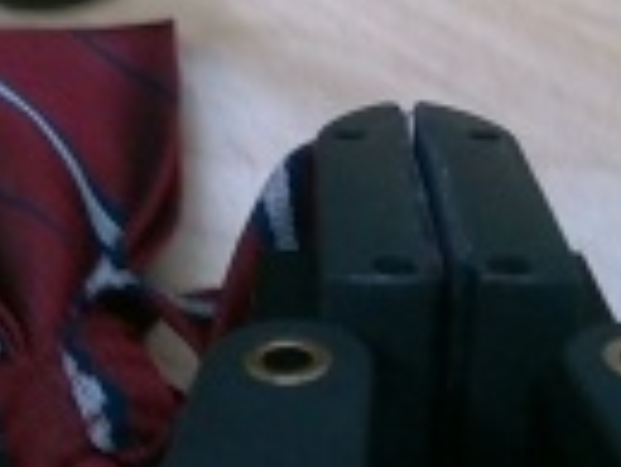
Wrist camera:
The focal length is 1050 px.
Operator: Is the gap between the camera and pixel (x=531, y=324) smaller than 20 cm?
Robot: Yep.
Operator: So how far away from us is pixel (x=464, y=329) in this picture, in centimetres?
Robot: It's about 8.2 cm away.
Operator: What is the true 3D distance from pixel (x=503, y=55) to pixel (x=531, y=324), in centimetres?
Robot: 8.4 cm
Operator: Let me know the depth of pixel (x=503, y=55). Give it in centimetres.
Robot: Pixel (x=503, y=55) sits about 15.6 cm away.
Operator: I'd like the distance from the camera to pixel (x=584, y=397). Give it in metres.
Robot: Roughly 0.070 m.
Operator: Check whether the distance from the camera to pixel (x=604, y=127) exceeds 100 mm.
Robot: Yep.
